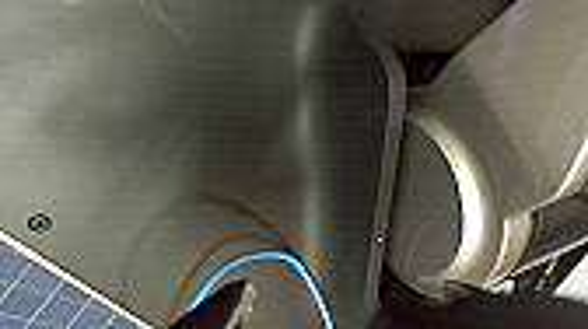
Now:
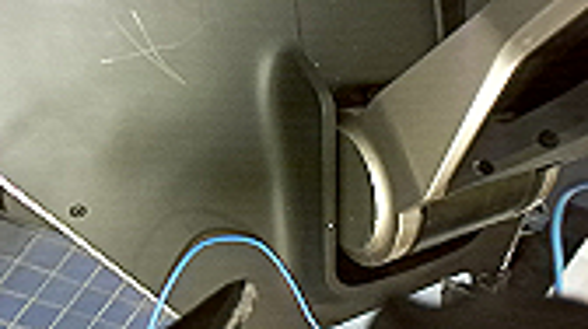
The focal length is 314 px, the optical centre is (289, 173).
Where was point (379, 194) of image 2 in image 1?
[468, 213]
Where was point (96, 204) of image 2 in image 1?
[65, 214]
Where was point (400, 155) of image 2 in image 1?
[508, 162]
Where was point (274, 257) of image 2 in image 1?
[303, 270]
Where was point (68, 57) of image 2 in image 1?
out of view
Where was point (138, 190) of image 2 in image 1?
[125, 193]
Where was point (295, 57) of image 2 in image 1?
[349, 9]
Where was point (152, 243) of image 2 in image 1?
[146, 261]
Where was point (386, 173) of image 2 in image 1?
[481, 184]
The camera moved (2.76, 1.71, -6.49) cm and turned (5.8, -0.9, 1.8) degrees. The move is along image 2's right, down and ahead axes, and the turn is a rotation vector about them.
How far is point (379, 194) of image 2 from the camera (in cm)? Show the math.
In image 1: (468, 213)
Lens distortion: small
Without the rotation = (468, 213) rotated by (-5.8, 0.9, -1.8) degrees = (480, 240)
Shift in x = 480 - 379 = 101 px
Pixels from centre = 480 - 289 = 191 px
Depth = (focal length × move right - pixels from centre × move ahead) / shift = (314 × 2.76 - 191 × (-6.49)) / 101 = (866.64 - (-1239.59)) / 101 = 2106.23 / 101 = 20.9 cm
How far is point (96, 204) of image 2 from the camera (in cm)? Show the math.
In image 1: (65, 214)
Lens distortion: small
Without the rotation = (65, 214) rotated by (-5.8, 0.9, -1.8) degrees = (70, 253)
Shift in y = 253 - 204 = 49 px
Pixels from centre = 253 - 173 = 80 px
Depth = (focal length × move down - pixels from centre × move ahead) / shift = (314 × 1.71 - 80 × (-6.49)) / 49 = (536.94 - (-519.2)) / 49 = 1056.14 / 49 = 21.6 cm
